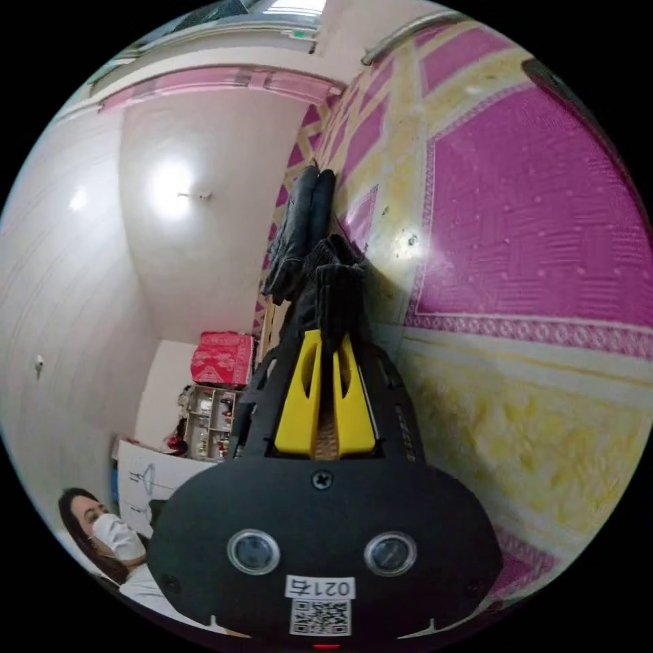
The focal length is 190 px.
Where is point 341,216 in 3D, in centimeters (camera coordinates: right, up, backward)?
(2.2, 21.6, -32.3)

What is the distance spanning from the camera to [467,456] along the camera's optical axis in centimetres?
7.0

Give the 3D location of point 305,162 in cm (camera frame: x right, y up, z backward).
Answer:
(-22.1, 159.8, -138.5)

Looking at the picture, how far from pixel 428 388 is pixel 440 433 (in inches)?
1.13

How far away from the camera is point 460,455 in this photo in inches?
2.92

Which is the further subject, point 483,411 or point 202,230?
point 202,230

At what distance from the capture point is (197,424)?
2.726 m

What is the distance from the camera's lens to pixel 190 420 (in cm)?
264.5

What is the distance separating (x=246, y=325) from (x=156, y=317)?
186.4 centimetres

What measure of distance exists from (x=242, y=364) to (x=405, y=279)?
344.0cm

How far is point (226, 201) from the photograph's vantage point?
1.571 metres

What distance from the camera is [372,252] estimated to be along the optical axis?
20.0 centimetres

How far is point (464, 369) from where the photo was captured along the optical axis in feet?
0.282

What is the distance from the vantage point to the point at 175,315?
2817mm

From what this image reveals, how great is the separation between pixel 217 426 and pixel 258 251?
2.935 metres

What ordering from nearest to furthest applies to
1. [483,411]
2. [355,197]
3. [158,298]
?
[483,411] < [355,197] < [158,298]

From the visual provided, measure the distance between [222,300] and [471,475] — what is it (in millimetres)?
3217

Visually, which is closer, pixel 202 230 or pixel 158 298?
pixel 202 230

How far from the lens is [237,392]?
313.0 centimetres

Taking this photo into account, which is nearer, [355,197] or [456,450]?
[456,450]

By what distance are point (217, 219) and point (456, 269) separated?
240.5cm

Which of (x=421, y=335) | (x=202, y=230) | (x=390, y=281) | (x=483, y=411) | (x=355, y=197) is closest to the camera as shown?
(x=483, y=411)

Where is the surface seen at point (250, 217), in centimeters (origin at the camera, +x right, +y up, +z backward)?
(-85.5, 124.8, -177.8)
